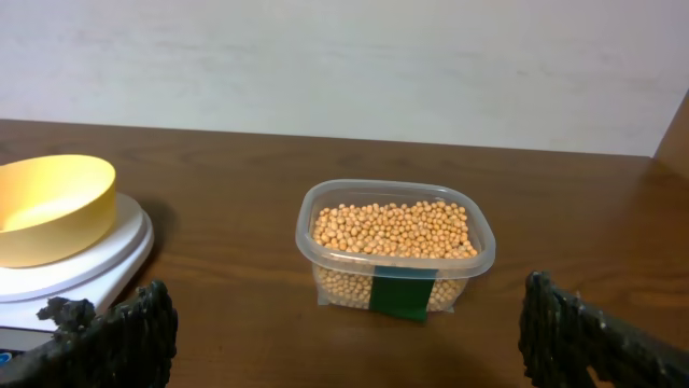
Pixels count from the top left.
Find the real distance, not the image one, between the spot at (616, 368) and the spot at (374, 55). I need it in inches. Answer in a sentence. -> Going straight from the spot at (616, 368) to the spot at (374, 55) covers 21.6 inches.
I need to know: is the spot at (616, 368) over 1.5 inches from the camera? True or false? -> True.
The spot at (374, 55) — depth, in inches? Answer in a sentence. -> Looking through the camera, the spot at (374, 55) is about 21.7 inches away.
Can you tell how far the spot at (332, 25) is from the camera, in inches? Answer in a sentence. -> Looking through the camera, the spot at (332, 25) is about 20.8 inches away.
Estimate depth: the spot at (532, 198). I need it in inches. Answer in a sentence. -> Measured from the camera, the spot at (532, 198) is 18.6 inches away.
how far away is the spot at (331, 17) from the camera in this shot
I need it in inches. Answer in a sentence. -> From the viewpoint of this photo, the spot at (331, 17) is 20.6 inches away.
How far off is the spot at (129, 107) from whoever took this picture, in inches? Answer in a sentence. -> The depth of the spot at (129, 107) is 23.5 inches.
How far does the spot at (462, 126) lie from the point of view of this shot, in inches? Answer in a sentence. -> The photo places the spot at (462, 126) at a depth of 23.9 inches.
